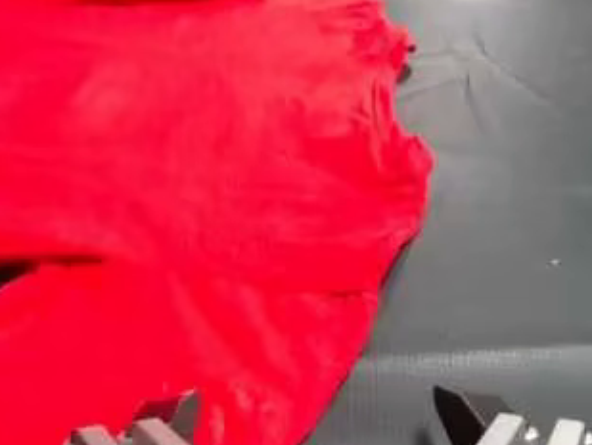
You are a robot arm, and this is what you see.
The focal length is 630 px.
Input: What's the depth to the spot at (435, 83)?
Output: The spot at (435, 83) sits about 46.9 cm away.
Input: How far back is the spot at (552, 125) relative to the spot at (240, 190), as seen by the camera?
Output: The spot at (552, 125) is 7.8 cm farther back.
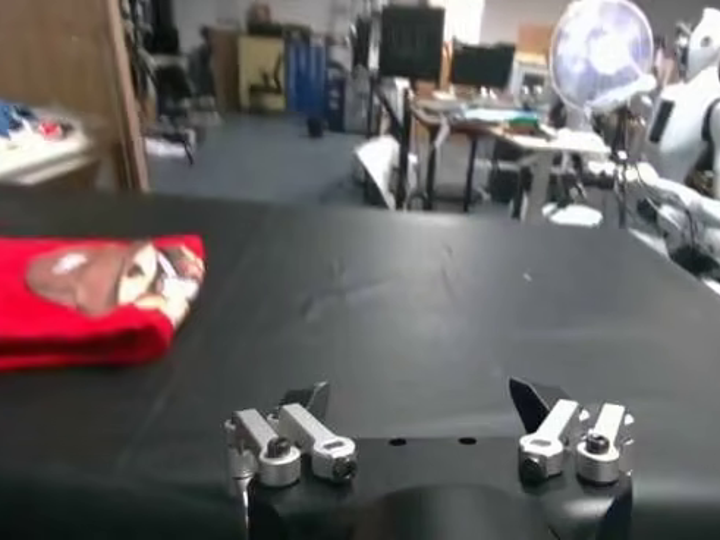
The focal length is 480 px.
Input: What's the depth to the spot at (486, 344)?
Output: The spot at (486, 344) sits about 45.4 cm away.
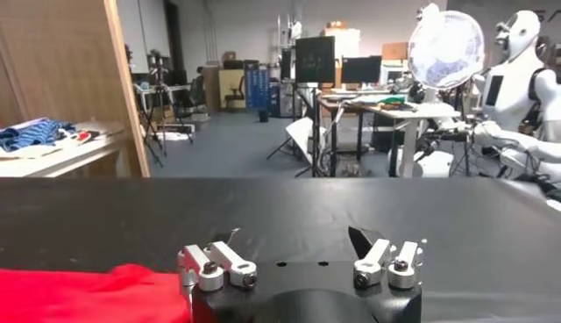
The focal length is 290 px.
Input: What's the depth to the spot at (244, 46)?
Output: The spot at (244, 46) sits about 740.0 cm away.
